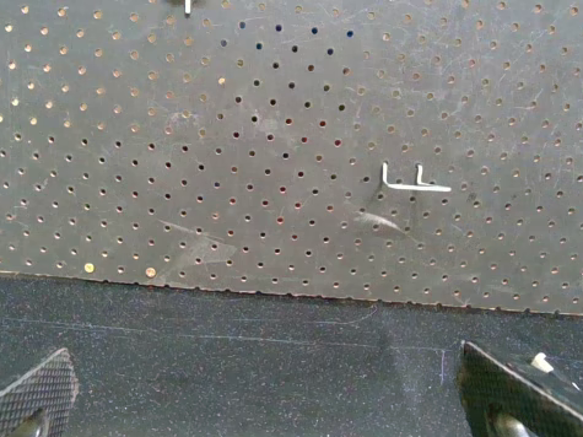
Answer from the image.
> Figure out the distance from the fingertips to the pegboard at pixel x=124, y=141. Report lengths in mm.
251 millimeters.
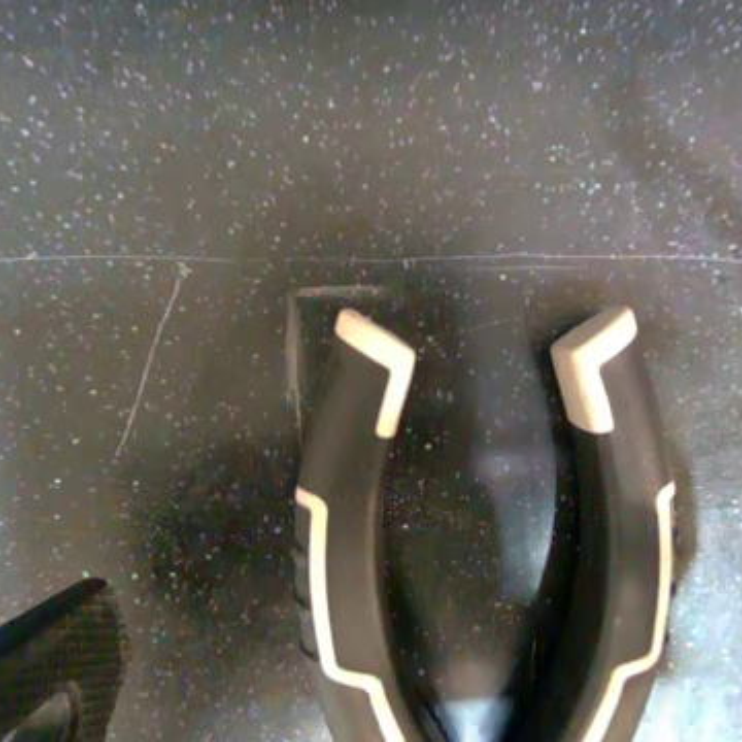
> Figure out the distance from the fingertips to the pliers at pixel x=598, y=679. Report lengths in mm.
26 millimeters.
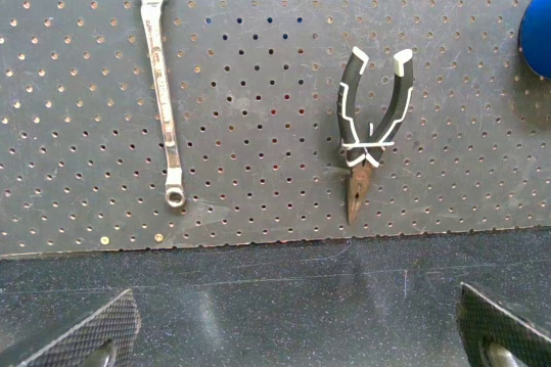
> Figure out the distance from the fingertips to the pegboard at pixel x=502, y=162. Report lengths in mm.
324 millimeters.
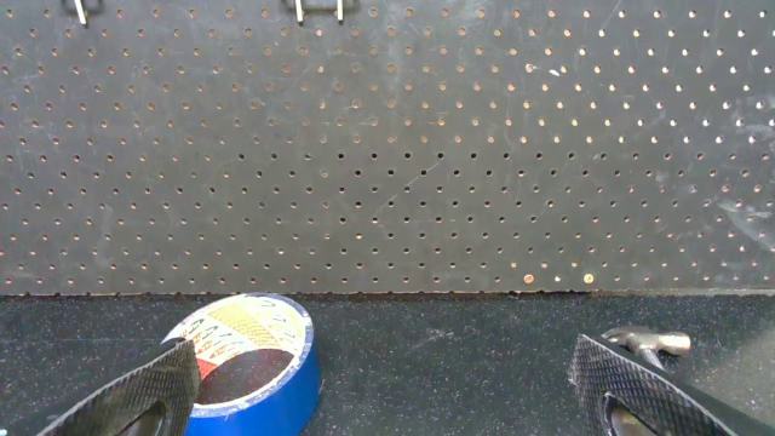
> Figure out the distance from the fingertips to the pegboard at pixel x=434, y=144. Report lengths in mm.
224 millimeters.
